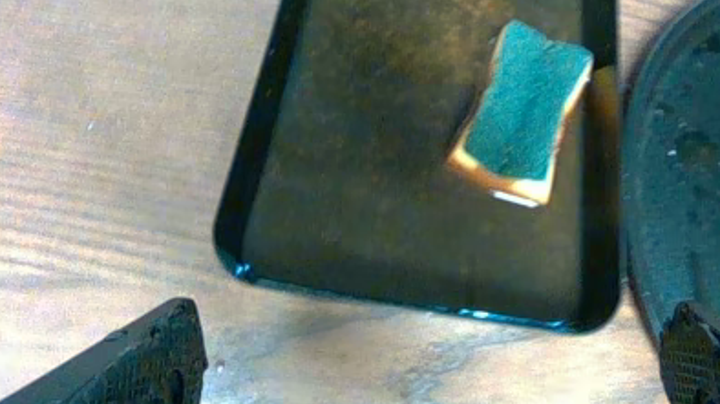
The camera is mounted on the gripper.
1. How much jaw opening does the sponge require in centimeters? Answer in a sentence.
To grasp the sponge, the gripper must open about 4.6 cm.
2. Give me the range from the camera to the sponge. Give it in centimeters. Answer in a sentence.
The range from the camera to the sponge is 30.5 cm.
